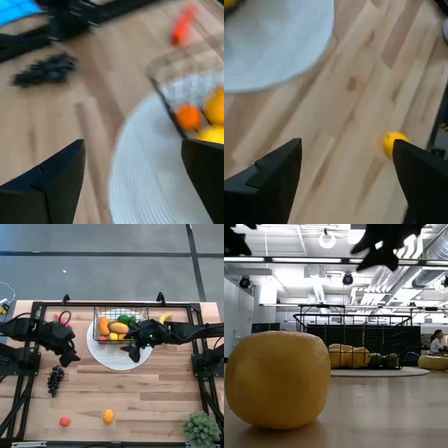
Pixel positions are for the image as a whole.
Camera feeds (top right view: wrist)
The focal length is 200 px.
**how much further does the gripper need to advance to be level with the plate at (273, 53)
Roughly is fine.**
0.24 m

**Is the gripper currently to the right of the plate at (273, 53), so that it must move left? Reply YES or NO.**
YES

